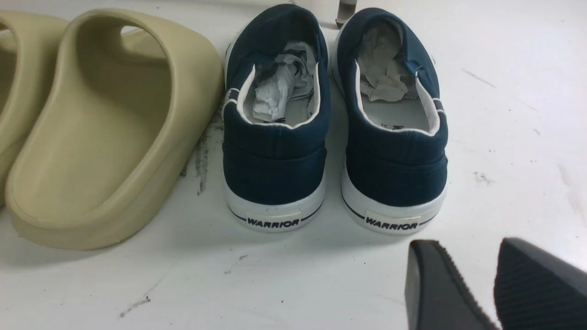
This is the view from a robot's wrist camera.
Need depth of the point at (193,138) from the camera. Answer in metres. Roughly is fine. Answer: 0.31
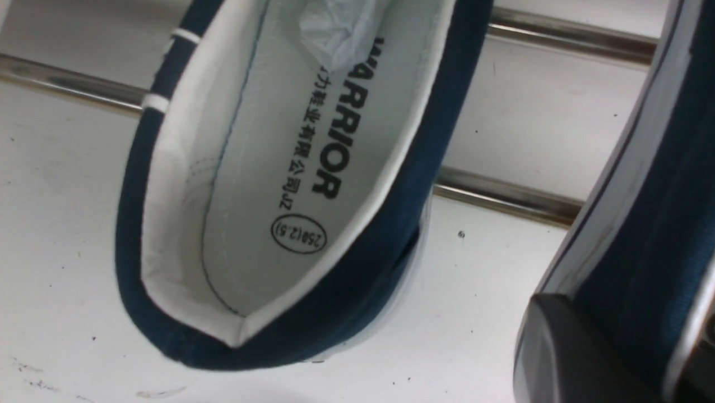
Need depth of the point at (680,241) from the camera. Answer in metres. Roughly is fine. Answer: 0.08
